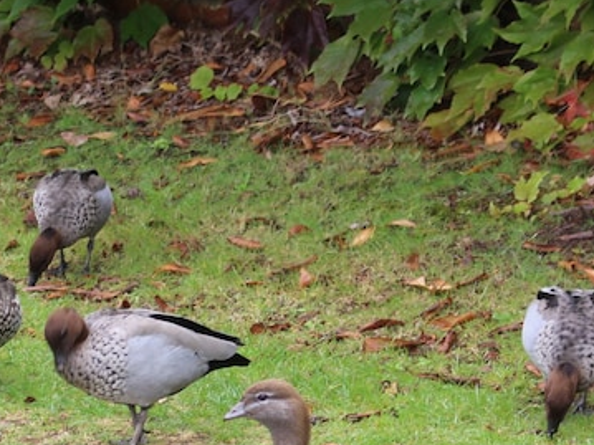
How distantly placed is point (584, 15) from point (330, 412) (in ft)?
12.6

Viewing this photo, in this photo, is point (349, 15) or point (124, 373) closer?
point (124, 373)

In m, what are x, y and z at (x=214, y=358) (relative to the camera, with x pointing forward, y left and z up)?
(7.07, 0.35, -0.58)

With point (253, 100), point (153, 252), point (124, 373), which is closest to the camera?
point (124, 373)

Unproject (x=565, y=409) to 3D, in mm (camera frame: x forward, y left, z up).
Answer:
(6984, -1123, -785)

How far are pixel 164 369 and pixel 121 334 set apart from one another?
23 centimetres

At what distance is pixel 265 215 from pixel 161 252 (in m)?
0.70

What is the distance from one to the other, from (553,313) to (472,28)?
3.79m

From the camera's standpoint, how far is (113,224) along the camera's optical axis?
10201 mm

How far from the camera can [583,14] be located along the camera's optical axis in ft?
33.4

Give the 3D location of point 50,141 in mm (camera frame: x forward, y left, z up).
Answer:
(11518, 1725, 567)

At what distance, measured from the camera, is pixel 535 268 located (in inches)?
352

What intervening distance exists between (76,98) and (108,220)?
7.81ft

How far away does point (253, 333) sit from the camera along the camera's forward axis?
8.45m

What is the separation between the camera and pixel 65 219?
930 centimetres

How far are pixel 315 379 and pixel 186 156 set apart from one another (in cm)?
362

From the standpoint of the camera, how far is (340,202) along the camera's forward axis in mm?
10078

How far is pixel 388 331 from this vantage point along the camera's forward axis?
8395 mm

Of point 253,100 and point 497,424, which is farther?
point 253,100

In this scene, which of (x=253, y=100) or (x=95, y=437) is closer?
(x=95, y=437)

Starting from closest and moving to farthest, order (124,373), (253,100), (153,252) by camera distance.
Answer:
(124,373) < (153,252) < (253,100)

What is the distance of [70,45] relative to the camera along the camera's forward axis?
12504 mm

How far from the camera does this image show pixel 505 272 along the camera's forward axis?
8.96 meters
